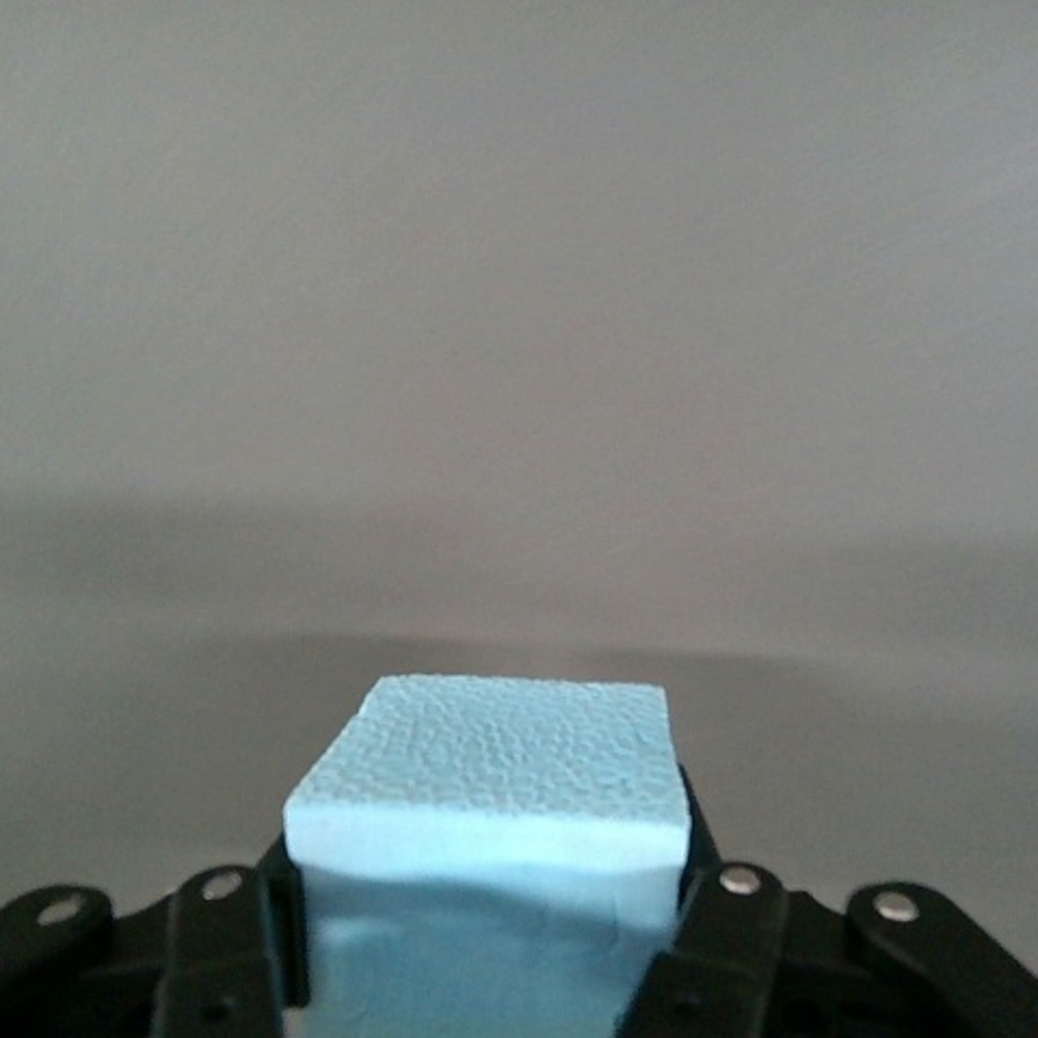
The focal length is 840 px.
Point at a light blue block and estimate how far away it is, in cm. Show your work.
Pixel: (487, 831)
Opposite edges: (293, 856), (684, 856)
Apparent size = 684 − 293 = 391 px
Real size ≈ 5.8 cm
Distance = focal length × real size ÷ apparent size = 840 × 5.8 ÷ 391 = 12.5 cm
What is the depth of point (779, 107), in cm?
23.0
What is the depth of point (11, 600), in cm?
26.8
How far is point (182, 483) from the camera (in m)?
0.258
